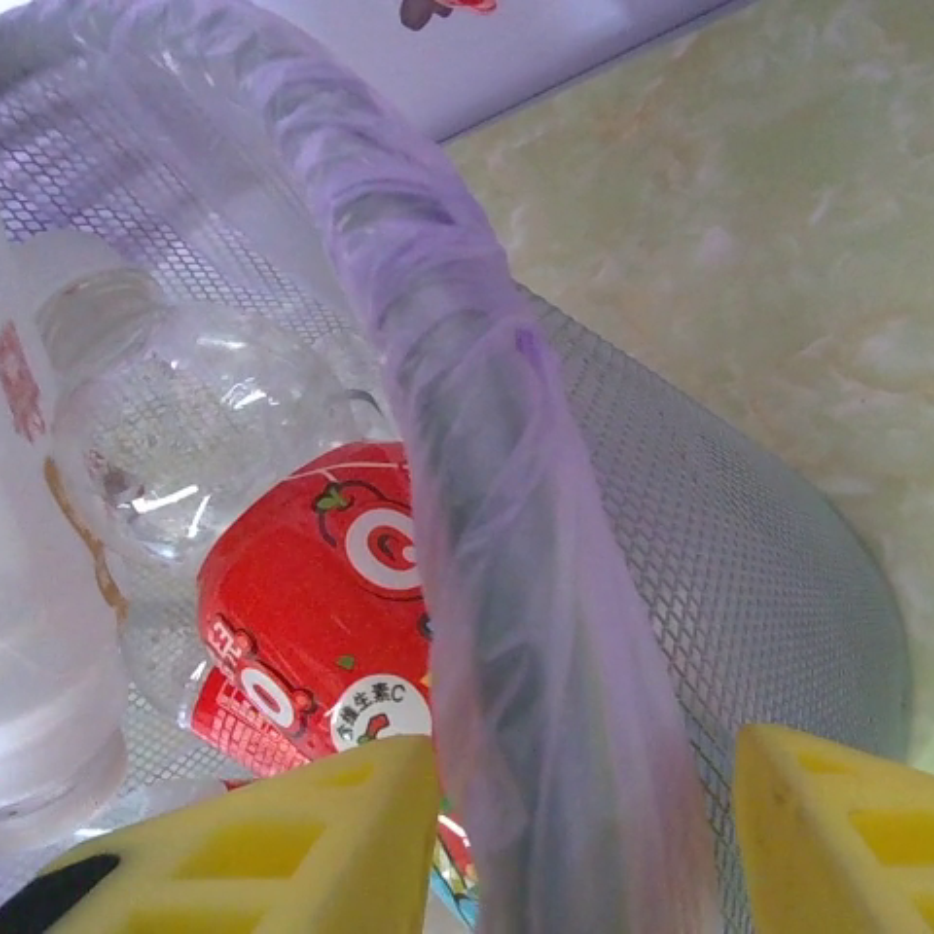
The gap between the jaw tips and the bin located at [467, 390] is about 48 mm.
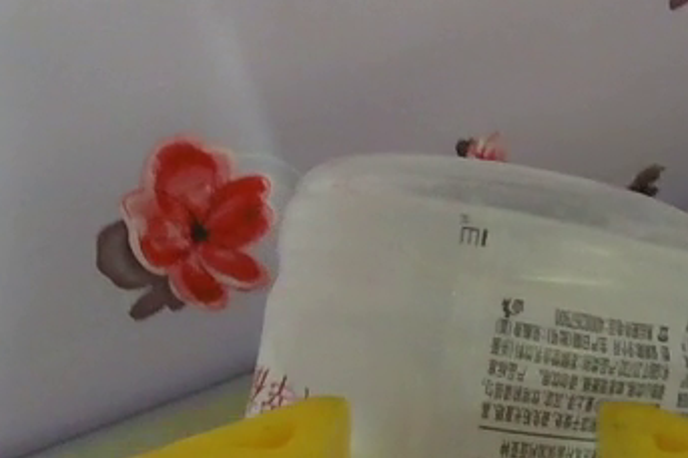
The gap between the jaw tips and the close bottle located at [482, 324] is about 10 mm.
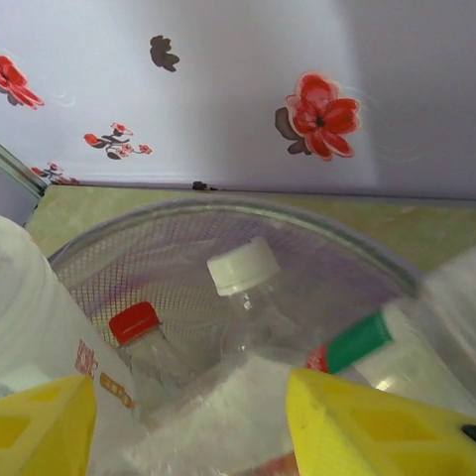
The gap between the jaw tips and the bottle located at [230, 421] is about 107 mm.
